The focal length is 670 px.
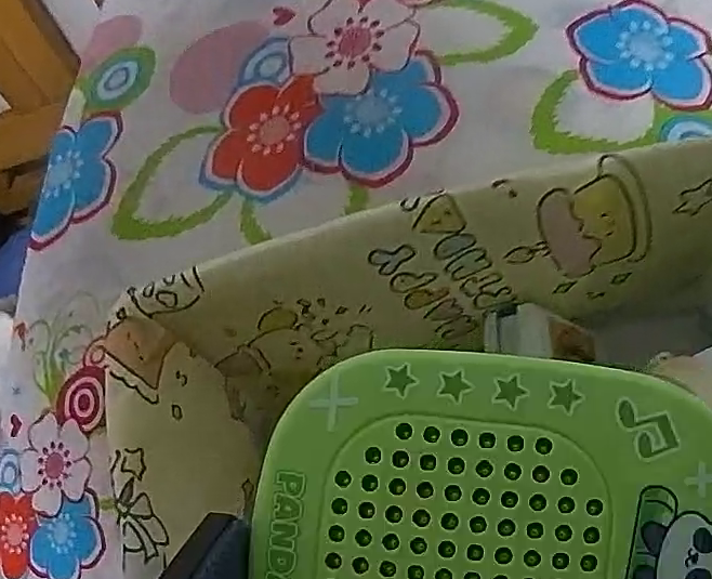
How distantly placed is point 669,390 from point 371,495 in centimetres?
5.4

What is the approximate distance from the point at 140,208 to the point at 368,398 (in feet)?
0.77

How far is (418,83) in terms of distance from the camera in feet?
1.02

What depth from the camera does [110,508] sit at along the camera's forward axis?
9.82 inches

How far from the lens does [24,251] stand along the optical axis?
0.72 metres

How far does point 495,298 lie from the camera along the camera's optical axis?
0.635 ft

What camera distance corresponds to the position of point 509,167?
10.76 inches

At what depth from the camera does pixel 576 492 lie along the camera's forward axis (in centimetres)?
10.1

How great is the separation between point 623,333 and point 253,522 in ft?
0.52

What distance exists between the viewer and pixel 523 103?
29.1cm

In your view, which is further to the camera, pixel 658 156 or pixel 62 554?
pixel 62 554

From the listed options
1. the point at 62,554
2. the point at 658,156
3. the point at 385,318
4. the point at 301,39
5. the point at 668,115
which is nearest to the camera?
the point at 658,156

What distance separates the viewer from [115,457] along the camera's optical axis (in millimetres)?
148

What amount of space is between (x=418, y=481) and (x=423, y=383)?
0.055ft

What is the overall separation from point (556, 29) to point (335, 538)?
0.29 meters

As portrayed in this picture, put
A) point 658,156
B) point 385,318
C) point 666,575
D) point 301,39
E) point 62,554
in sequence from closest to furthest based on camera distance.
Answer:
point 666,575, point 658,156, point 385,318, point 62,554, point 301,39

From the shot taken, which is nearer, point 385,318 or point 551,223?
point 551,223

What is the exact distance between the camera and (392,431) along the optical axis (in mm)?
111

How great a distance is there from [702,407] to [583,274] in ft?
0.30

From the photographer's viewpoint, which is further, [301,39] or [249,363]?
[301,39]

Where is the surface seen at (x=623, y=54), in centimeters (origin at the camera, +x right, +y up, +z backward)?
(12.7, 12.0, -29.6)

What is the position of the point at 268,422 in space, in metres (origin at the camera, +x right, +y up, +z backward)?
(-0.031, -0.045, -0.227)

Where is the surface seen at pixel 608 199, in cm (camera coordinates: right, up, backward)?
(6.5, 2.4, -16.3)
